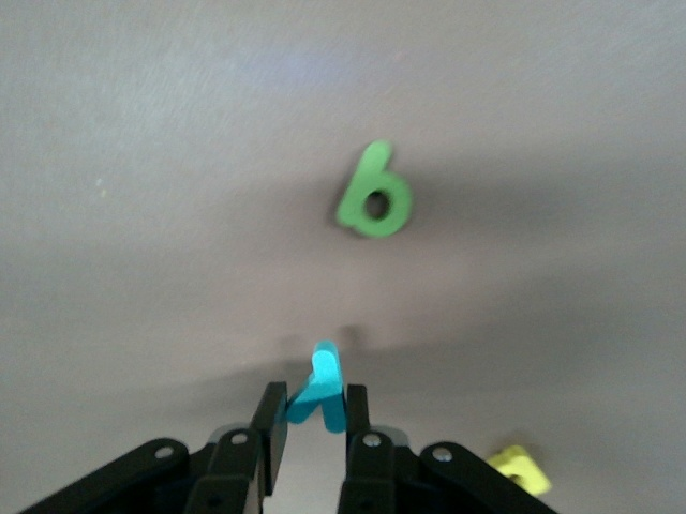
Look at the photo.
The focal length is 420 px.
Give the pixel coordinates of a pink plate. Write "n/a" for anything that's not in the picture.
n/a
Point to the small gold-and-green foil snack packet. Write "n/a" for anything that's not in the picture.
n/a
